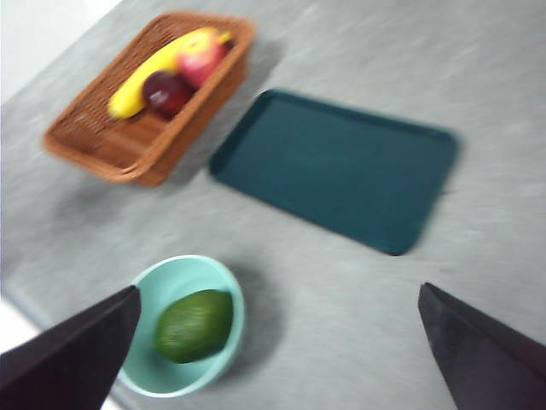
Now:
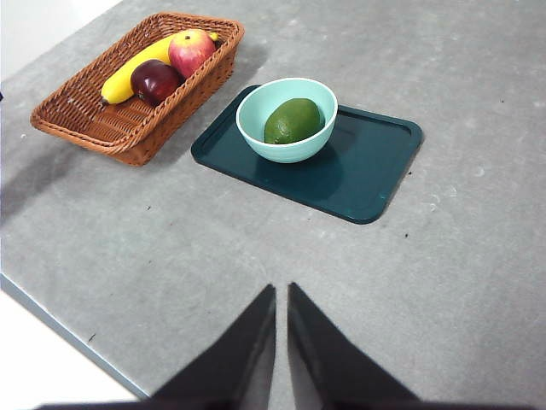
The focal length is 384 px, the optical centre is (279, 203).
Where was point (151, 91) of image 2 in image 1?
[161, 106]
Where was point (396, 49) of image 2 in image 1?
[428, 39]
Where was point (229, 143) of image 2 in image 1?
[246, 159]
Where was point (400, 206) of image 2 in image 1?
[438, 233]
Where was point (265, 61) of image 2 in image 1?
[280, 60]
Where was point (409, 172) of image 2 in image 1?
[448, 190]
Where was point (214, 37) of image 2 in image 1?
[223, 39]
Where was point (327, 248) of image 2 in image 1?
[357, 284]
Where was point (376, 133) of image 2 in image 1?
[408, 144]
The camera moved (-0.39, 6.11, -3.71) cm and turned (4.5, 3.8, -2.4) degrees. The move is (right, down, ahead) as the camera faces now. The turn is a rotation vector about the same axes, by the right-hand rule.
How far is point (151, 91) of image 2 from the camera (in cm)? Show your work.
In image 1: (161, 106)
Lens distortion: small
Without the rotation = (161, 106) rotated by (-4.5, -3.8, 2.4) degrees = (138, 130)
Parallax in y = 130 - 91 = 39 px
Pixels from centre = 130 - 203 = -73 px
Depth = (focal length * move down - pixels from centre * move ahead) / parallax = (384 * 6.11 - (-73) * (-3.71)) / 39 = (2346.24 - 270.83) / 39 = 2075.41 / 39 = 53.2 cm
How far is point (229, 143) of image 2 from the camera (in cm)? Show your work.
In image 1: (246, 159)
Lens distortion: small
Without the rotation = (246, 159) rotated by (-4.5, -3.8, 2.4) degrees = (222, 187)
Parallax in y = 187 - 143 = 44 px
Pixels from centre = 187 - 203 = -16 px
Depth = (focal length * move down - pixels from centre * move ahead) / parallax = (384 * 6.11 - (-16) * (-3.71)) / 44 = (2346.24 - 59.36) / 44 = 2286.88 / 44 = 52.0 cm
